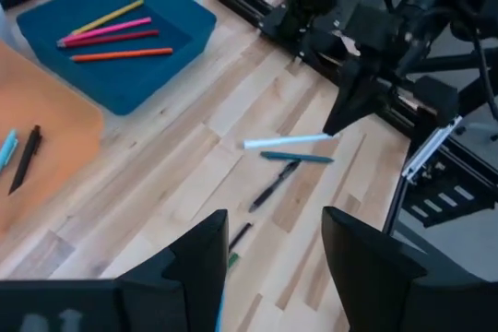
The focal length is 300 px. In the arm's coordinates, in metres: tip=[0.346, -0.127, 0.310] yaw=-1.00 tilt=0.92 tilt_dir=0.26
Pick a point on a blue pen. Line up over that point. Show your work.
Blue pen: at (8, 147)
Spot straight below the gripper: (160, 302)
Gap right in the image: about -0.215 m
Gap up in the image: about 0.175 m
Image right, in the arm's axes = (cos(yaw), sin(yaw)) = (cos(-1.00), sin(-1.00)) = (0.540, -0.841)
Image up, in the arm's axes = (-sin(yaw), cos(yaw)) = (0.841, 0.540)
Move = gap right * image right + gap up * image up = -0.215 * (0.540, -0.841) + 0.175 * (0.841, 0.540) = (0.031, 0.275) m
Target = tip + move = (0.346, -0.127) + (0.031, 0.275) = (0.377, 0.148) m
Distance to move = sqrt(0.031^2 + 0.275^2) = 0.277 m
Already lined up (within 0.02 m)? 0.277 >= 0.02, so no
